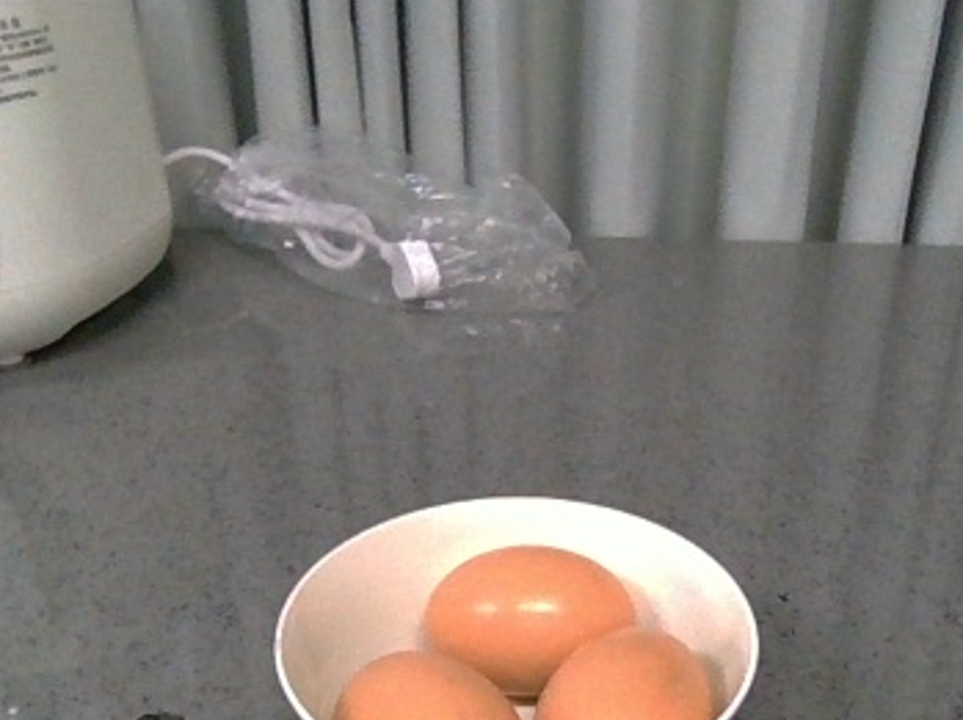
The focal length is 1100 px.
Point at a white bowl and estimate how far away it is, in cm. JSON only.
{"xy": [354, 608], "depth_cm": 29.8}
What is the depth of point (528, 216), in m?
0.624
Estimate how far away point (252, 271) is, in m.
0.652
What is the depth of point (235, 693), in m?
0.325
